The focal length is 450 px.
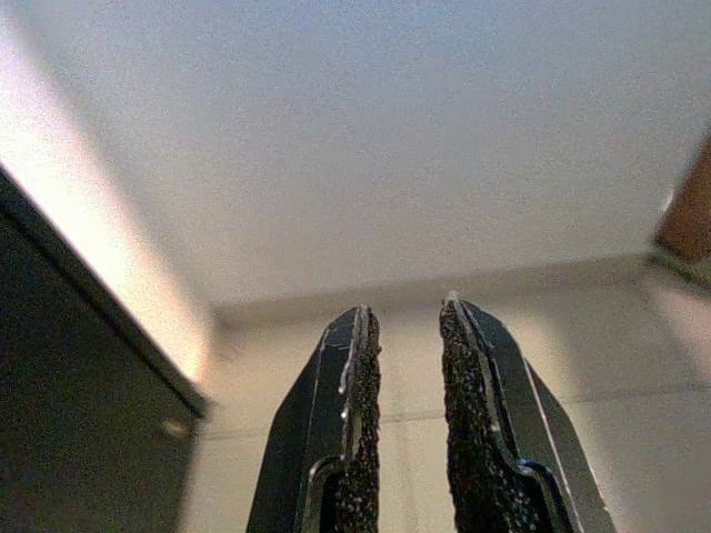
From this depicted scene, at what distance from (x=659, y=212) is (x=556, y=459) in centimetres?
96.5

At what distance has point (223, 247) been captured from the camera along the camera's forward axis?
35.53 inches

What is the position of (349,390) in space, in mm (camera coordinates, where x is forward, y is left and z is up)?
(75, 2, -21)

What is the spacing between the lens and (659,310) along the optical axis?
3.364 feet

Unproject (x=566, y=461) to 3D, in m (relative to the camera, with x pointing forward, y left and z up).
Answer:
(0.063, -0.029, -0.027)

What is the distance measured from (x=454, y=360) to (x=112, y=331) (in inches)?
28.55

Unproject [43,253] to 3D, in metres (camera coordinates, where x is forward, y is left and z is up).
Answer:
(0.564, 0.396, 0.015)

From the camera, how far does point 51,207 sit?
58.2 centimetres

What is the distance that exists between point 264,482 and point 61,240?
0.656 metres

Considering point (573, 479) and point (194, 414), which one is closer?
point (573, 479)

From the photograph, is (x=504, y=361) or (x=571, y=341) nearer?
(x=504, y=361)

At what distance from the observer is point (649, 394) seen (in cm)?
88.8

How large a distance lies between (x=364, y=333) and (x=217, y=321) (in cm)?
100.3

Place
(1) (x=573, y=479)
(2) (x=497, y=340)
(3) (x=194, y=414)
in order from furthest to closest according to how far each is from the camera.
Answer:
(3) (x=194, y=414) → (2) (x=497, y=340) → (1) (x=573, y=479)

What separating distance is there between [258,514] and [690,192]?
100.8 cm

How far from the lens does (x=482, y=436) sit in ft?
0.234

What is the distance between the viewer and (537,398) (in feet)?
0.232

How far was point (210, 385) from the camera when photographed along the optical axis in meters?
0.954

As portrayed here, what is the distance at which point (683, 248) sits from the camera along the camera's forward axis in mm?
898

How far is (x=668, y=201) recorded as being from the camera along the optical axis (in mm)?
841

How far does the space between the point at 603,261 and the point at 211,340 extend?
84.6 centimetres

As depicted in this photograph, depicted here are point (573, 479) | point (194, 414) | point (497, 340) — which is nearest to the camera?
point (573, 479)
